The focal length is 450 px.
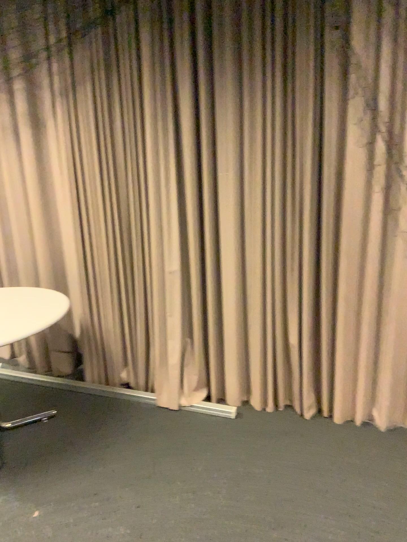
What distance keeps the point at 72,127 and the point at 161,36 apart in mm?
722

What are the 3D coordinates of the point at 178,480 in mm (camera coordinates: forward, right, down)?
(2125, -116, 1017)

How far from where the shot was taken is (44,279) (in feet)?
10.1

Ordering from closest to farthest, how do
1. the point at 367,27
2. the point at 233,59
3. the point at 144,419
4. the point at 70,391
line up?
1. the point at 367,27
2. the point at 233,59
3. the point at 144,419
4. the point at 70,391

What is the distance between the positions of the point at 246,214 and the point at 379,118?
2.62 ft

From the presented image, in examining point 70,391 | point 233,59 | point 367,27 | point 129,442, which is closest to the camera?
point 367,27

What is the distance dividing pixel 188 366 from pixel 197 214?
0.93 meters

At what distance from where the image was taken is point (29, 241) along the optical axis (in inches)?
118

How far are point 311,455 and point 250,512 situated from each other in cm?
49

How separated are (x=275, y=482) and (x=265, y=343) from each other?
2.62 feet

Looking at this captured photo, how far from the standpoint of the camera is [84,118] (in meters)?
2.57

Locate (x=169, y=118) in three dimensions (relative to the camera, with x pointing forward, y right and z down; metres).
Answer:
(2.42, -0.18, -0.79)

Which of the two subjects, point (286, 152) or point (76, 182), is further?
point (76, 182)

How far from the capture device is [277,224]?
2434 mm

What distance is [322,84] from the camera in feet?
7.07

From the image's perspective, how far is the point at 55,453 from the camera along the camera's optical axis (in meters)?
2.36

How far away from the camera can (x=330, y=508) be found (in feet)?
6.34

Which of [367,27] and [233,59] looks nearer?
[367,27]

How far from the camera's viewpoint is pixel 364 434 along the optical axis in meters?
2.40

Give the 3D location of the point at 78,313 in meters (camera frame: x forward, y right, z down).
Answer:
(2.96, -0.82, 0.32)

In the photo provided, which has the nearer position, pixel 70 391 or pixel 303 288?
pixel 303 288

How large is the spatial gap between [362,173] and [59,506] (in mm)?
2071

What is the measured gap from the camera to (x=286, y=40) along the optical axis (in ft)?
7.07
